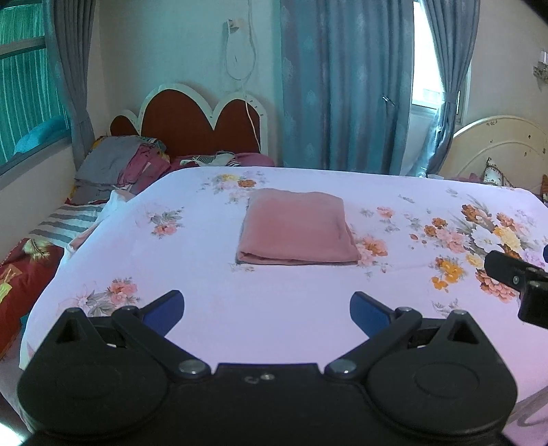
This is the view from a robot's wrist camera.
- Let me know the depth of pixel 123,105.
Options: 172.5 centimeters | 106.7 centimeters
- 172.5 centimeters
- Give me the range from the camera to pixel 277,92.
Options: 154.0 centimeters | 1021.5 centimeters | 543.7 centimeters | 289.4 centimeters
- 154.0 centimeters
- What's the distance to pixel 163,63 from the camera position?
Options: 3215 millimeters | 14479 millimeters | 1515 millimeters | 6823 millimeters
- 1515 millimeters
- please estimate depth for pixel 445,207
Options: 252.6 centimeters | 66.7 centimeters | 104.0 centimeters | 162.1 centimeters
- 66.7 centimeters
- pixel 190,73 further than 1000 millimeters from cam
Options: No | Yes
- Yes
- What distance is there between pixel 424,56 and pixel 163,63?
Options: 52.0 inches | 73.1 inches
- 73.1 inches
